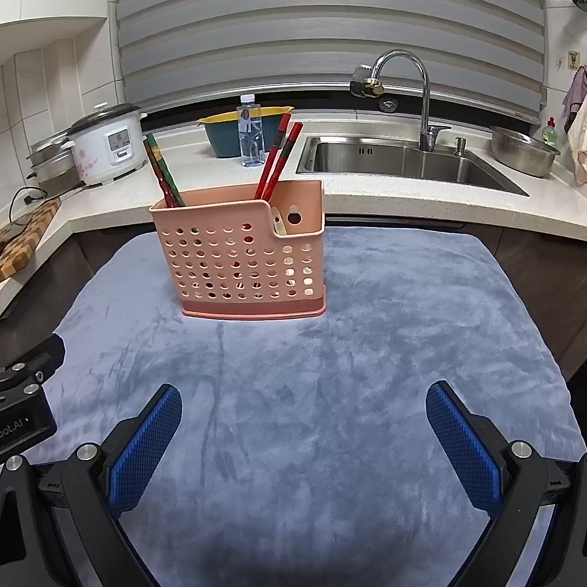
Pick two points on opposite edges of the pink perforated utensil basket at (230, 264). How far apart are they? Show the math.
Actual size ≈ 15.7 cm
Edge pixels: (235, 185), (244, 319)
Size in pixels = √((244 - 235)² + (319 - 185)²) = 134 px
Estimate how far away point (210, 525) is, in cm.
18.2
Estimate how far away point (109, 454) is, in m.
0.07
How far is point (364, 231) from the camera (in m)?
0.51
